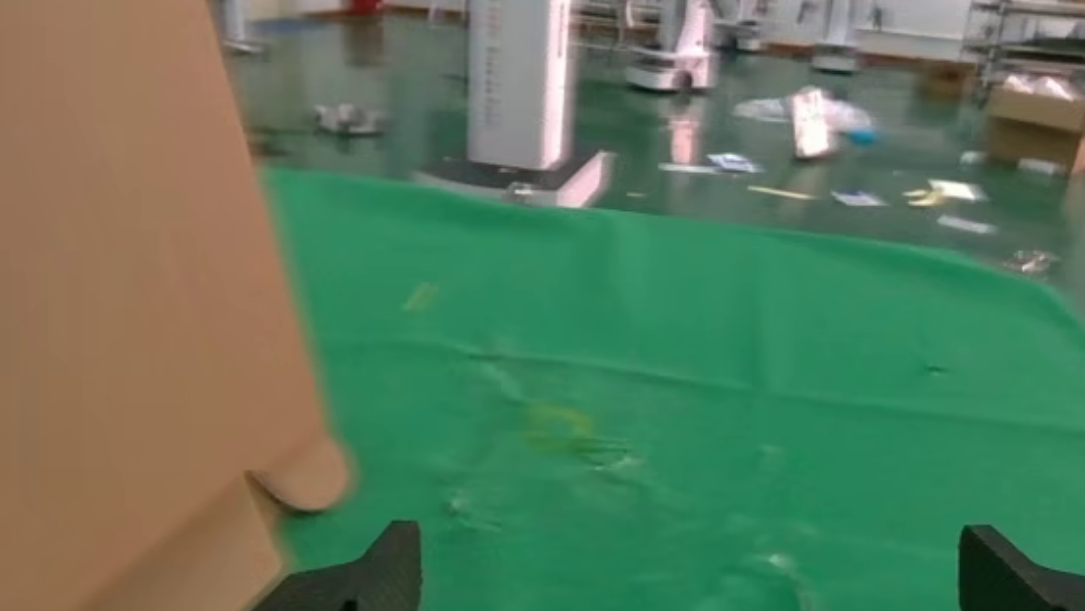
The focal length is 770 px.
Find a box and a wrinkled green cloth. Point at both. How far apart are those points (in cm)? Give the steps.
Box: pixel (1068, 132), depth ≈ 382.0 cm
Wrinkled green cloth: pixel (686, 449), depth ≈ 46.0 cm
Difference across the image ≈ 224.1 cm
Depth difference = 382.0 − 46.0 = 336.0 cm
Straight-line distance = √(difference across the image² + depth difference²) = √(224.1² + 336.0²) = 403.9 cm
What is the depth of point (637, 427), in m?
0.479
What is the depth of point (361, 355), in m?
0.536
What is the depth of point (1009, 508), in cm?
43.3
